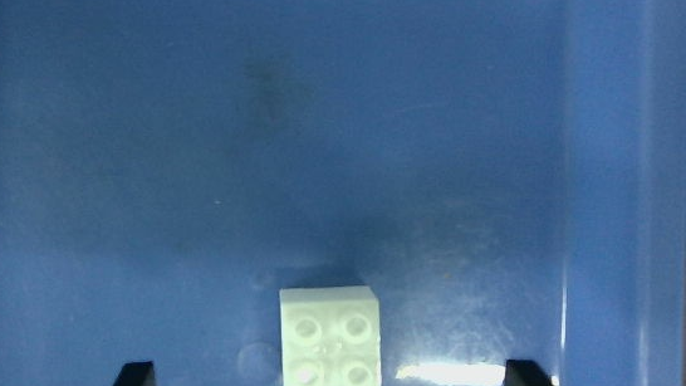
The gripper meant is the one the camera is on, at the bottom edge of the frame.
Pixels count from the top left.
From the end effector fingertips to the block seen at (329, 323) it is 0.037 m.
